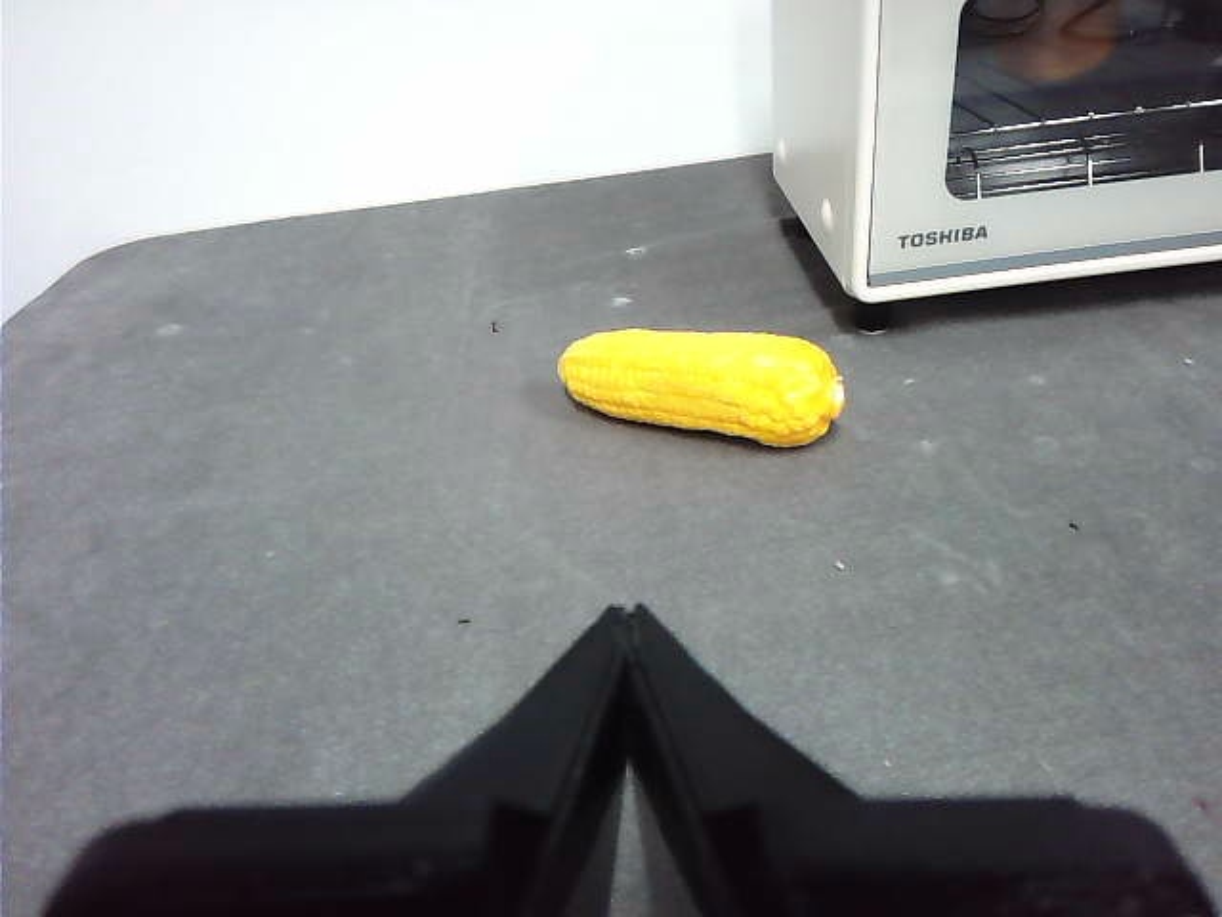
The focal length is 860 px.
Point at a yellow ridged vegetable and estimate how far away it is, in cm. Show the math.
Position in the image: (770, 390)
Edges: (692, 429), (710, 333)
Size in the image = sqrt((710 - 692)^2 + (429 - 333)^2) = 98 px
Real size: about 4.2 cm
Depth = focal length * real size / size in the image = 860 * 4.2 / 98 = 36.9 cm
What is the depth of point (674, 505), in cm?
34.8
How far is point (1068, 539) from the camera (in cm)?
30.5
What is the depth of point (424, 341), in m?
0.506
